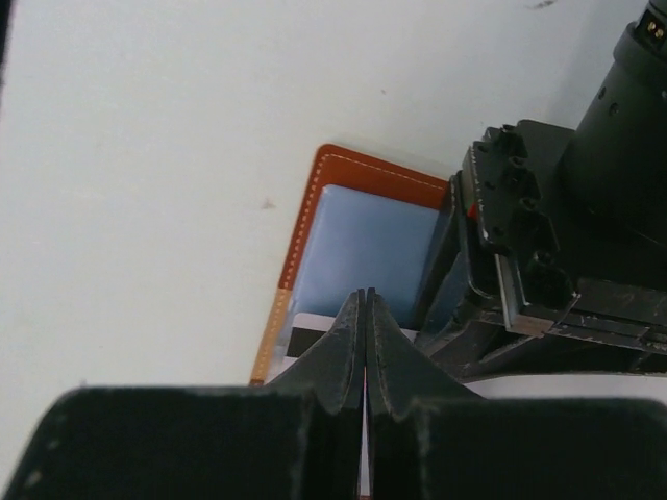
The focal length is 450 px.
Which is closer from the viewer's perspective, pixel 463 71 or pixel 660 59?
pixel 660 59

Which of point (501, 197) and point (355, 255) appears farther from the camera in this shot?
point (355, 255)

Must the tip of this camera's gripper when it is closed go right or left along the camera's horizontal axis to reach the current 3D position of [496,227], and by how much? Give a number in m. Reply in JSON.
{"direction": "right", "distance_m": 0.031}

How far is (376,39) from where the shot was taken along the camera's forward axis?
16.2 centimetres

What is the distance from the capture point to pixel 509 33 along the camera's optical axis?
171 mm

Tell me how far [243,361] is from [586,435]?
0.171 m

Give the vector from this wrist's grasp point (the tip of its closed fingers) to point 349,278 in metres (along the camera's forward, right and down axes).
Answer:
(0.026, -0.004, -0.006)

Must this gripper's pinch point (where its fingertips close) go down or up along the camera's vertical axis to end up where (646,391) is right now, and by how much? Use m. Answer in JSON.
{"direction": "down", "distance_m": 0.065}

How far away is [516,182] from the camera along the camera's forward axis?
4.94 inches

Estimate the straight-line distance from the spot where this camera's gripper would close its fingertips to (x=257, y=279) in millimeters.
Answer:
50

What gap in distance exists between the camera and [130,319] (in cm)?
17.4

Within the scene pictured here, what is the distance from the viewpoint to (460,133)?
0.178 meters

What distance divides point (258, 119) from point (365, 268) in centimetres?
6.7

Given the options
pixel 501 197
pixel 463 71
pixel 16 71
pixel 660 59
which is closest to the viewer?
pixel 660 59

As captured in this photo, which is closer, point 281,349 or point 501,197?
point 501,197

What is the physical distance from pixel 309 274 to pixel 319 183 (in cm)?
3.5

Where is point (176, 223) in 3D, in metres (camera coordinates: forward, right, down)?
(0.167, -0.056, -0.010)

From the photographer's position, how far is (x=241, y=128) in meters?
0.162

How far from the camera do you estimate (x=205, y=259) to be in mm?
173

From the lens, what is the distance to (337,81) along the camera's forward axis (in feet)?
0.537

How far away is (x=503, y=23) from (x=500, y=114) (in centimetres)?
3.4

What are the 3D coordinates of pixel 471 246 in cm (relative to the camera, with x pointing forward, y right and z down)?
(12.2, 3.8, -0.1)

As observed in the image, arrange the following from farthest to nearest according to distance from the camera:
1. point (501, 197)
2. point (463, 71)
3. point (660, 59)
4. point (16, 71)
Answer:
point (463, 71) > point (16, 71) > point (501, 197) > point (660, 59)

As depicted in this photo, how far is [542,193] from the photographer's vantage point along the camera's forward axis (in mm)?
116

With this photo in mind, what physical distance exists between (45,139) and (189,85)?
4.9 cm

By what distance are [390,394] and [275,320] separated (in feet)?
0.389

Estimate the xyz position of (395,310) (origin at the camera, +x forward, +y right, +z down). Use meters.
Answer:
(0.182, 0.025, 0.025)
